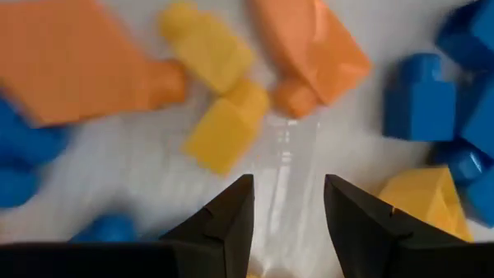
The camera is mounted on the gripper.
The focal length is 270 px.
To reach the blue block near (x=491, y=195), the orange block near (x=79, y=75) would have to move horizontally in the image, toward the right.
the on-screen vertical direction for getting the orange block near (x=79, y=75) to the blue block near (x=491, y=195) is down
